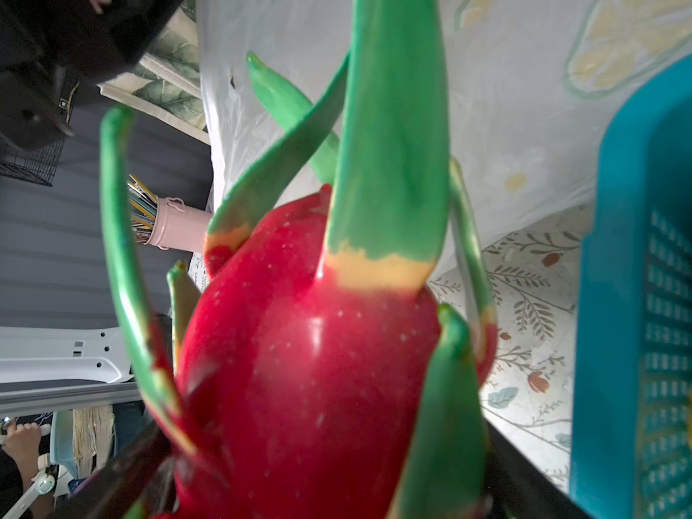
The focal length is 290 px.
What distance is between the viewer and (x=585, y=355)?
0.119m

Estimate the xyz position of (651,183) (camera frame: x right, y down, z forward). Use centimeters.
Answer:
(11.7, -2.8, 12.2)

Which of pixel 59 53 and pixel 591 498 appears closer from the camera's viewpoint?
pixel 59 53

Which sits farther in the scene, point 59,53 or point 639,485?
point 639,485

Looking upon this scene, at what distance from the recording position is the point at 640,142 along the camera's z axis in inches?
4.68

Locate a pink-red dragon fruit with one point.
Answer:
(307, 359)

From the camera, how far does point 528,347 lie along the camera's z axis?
0.717ft

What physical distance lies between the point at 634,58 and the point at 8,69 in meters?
0.313

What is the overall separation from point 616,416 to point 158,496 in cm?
14.8

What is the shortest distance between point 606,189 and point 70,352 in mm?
496

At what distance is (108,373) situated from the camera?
0.357 metres

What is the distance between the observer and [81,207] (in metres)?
0.533

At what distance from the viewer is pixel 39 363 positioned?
11.91 inches

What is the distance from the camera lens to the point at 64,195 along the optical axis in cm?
51.0

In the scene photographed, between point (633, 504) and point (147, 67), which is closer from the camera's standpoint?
point (633, 504)

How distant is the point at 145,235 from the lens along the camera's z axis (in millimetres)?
518

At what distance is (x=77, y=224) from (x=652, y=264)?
77.6cm

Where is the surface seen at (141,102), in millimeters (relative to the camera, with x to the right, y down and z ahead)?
(-232, -166, 306)
